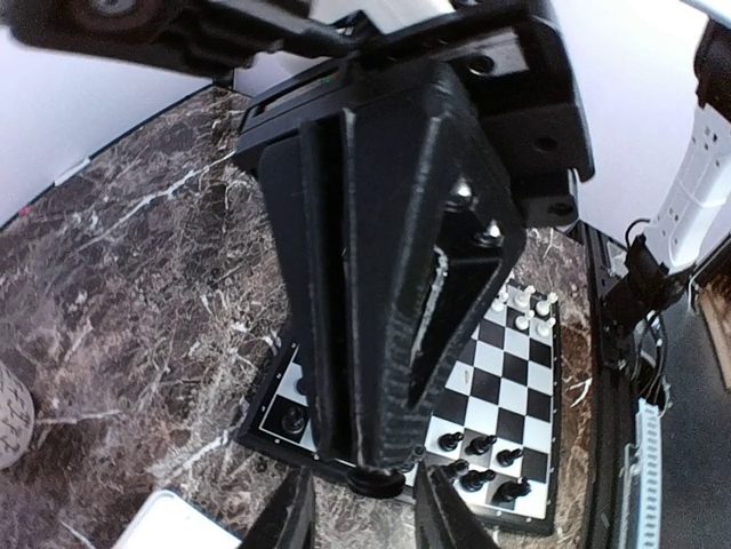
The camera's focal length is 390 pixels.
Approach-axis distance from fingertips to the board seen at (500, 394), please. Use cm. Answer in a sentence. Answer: The fingertips would draw level with the board seen at (500, 394) after a forward move of 20.6 centimeters.
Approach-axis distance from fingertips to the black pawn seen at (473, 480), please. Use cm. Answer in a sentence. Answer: The fingertips would draw level with the black pawn seen at (473, 480) after a forward move of 12.4 centimeters.
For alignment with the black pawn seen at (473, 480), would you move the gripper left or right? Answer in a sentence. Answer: The black pawn seen at (473, 480) lies to the gripper's right.
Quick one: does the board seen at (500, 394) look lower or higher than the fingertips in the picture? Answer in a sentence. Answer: The board seen at (500, 394) is higher in the picture.
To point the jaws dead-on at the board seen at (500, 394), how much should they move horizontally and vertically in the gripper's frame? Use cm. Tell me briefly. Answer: It's 13.3 centimeters right and 15.3 centimeters down.
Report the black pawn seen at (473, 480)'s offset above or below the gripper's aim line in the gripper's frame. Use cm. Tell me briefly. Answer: It's 17.5 centimeters down.
